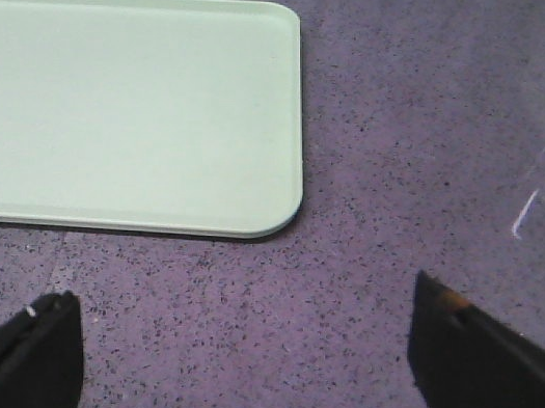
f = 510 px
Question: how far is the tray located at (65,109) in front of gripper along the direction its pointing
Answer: 275 millimetres

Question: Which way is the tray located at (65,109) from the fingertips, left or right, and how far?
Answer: Left 128 millimetres

